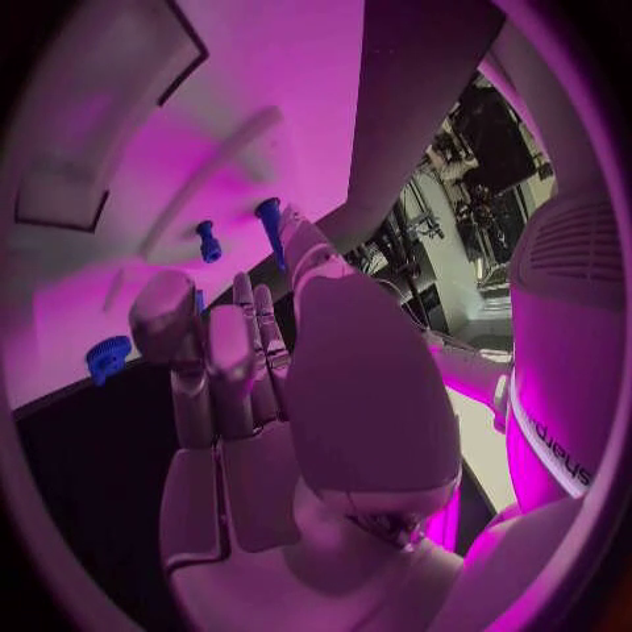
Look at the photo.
**The spot at pixel column 452, row 377 closer than the spot at pixel column 424, row 138? (yes/no)**
no

**The spot at pixel column 317, row 179 closer than the spot at pixel column 242, row 174? (yes/no)**
no

**The spot at pixel column 175, row 187 closer than the spot at pixel column 248, row 245? (yes/no)**
yes

**How much distance separates the camera from the spot at pixel column 258, row 200?**
Approximately 118 mm.

